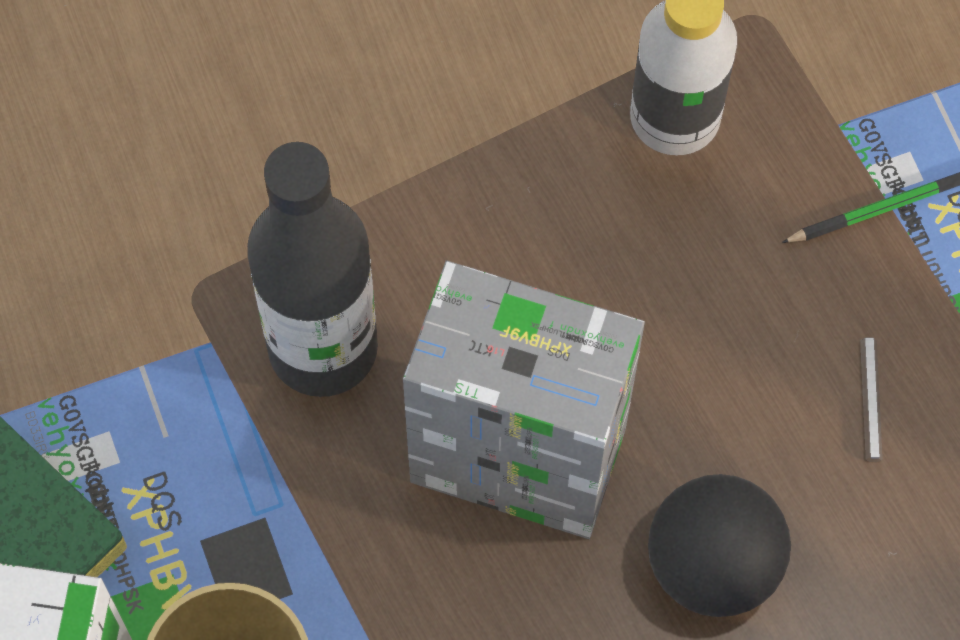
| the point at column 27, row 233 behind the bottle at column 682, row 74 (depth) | 1.1 m. |
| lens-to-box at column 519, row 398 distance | 1.2 m. |
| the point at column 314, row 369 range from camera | 1.4 m. |
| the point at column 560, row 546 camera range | 1.4 m. |
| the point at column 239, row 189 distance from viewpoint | 2.5 m. |
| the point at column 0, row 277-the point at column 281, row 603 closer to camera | The point at column 281, row 603. |
